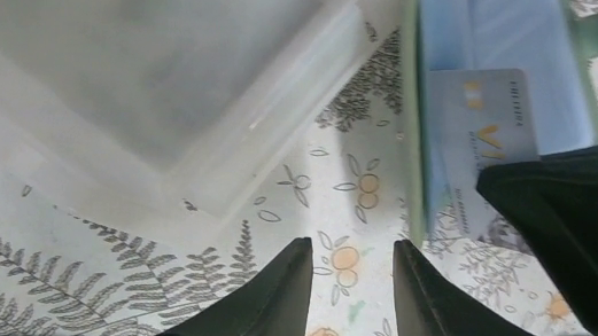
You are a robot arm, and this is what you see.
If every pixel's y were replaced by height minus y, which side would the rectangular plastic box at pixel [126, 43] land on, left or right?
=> left
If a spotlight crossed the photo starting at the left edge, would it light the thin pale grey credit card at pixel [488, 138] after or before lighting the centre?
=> after
